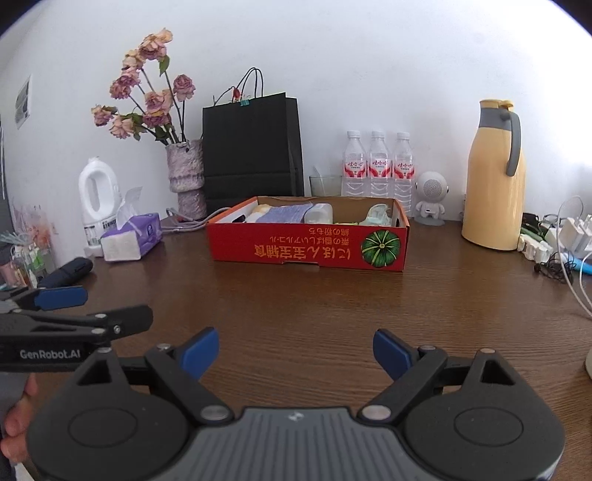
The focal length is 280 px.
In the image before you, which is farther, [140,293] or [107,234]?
[107,234]

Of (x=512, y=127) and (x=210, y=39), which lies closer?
(x=512, y=127)

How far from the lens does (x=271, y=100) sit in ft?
1.884

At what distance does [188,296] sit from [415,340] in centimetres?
29.8

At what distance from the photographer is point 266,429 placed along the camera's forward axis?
5.1 centimetres

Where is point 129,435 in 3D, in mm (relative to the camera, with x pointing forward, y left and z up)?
(42, 35, -35)

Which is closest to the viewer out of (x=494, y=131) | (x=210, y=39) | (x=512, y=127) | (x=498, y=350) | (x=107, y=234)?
(x=498, y=350)

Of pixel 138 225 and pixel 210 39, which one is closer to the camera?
pixel 138 225

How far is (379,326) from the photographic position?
28.8 centimetres

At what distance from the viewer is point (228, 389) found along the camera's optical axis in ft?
0.714

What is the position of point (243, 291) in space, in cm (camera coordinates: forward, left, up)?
(37.6, 7.4, -3.4)

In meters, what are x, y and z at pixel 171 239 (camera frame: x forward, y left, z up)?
(0.626, 0.309, 0.067)

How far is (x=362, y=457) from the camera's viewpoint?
4.2 cm

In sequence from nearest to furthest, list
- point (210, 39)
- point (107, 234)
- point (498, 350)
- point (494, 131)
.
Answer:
point (498, 350), point (494, 131), point (107, 234), point (210, 39)

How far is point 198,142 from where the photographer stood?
0.696 meters

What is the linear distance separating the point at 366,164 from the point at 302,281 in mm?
409

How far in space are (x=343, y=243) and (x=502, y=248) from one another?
357mm

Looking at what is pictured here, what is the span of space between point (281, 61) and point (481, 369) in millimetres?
821

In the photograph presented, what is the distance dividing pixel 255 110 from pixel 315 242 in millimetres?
417

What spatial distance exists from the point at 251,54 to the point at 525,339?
895mm

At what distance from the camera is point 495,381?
6.7cm

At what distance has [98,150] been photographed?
2.925ft

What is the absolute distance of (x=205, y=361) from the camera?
11.2 cm
